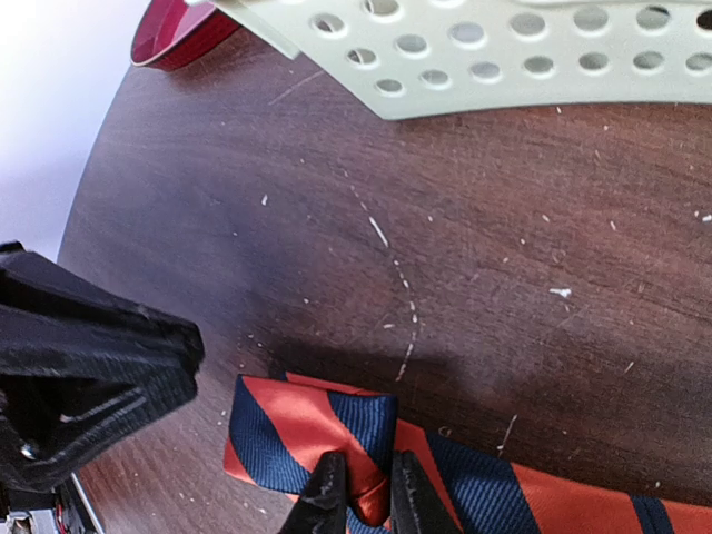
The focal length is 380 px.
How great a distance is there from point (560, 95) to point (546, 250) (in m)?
0.04

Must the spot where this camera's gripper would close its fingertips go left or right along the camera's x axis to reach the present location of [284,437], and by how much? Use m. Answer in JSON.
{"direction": "left", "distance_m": 0.024}

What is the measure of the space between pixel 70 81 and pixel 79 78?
12 millimetres

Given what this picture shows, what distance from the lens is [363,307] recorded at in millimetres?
122

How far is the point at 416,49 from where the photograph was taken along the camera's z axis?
0.09 metres

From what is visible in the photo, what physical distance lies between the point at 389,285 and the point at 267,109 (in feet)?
0.38

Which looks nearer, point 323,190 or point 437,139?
point 437,139

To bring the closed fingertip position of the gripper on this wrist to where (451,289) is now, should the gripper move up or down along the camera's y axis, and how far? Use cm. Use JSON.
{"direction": "up", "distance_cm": 4.7}

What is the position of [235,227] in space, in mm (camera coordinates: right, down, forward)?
(-57, -17, 165)

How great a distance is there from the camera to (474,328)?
0.10 m

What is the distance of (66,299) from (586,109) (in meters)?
0.17

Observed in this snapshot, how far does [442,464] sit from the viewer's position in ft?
0.28

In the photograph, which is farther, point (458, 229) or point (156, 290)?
point (156, 290)

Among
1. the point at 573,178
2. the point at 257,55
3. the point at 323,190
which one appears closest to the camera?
the point at 573,178

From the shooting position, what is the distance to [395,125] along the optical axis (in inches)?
5.12

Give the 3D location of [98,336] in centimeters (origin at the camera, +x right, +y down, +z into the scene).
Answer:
(-7.5, 2.0, 8.8)

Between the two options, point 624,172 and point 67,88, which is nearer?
point 624,172

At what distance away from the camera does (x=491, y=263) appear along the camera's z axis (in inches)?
4.05

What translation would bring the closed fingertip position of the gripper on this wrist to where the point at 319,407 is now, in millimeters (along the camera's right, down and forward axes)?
(-13, -17, 3)

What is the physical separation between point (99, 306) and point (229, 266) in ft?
0.23

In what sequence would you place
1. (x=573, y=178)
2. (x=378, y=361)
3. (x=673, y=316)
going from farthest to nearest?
(x=378, y=361)
(x=573, y=178)
(x=673, y=316)

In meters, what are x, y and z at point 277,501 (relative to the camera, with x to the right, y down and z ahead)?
(-0.032, 0.091, 0.124)

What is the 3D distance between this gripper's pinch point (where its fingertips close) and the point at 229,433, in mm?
46

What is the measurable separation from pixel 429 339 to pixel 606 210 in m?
0.06

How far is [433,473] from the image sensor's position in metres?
0.09

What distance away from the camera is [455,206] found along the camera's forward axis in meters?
0.11

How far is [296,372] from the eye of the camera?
0.428 feet
